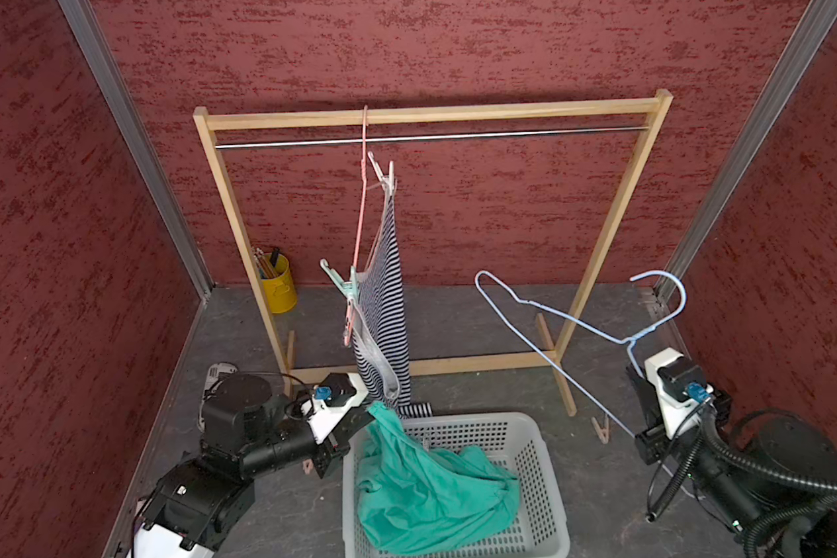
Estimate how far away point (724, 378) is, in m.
1.036
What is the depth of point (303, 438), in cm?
57.8
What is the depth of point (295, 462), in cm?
57.9
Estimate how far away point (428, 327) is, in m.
1.147
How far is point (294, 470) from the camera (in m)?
0.921
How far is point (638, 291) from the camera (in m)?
1.244
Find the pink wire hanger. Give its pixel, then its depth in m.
(348, 325), 0.595 m
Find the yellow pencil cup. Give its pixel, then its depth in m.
(281, 298), 1.123 m
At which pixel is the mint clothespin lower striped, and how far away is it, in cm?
(350, 288), 60.7 cm
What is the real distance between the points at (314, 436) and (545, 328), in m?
0.709
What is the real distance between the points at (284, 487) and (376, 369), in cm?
33.3
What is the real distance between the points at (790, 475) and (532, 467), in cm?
56.8
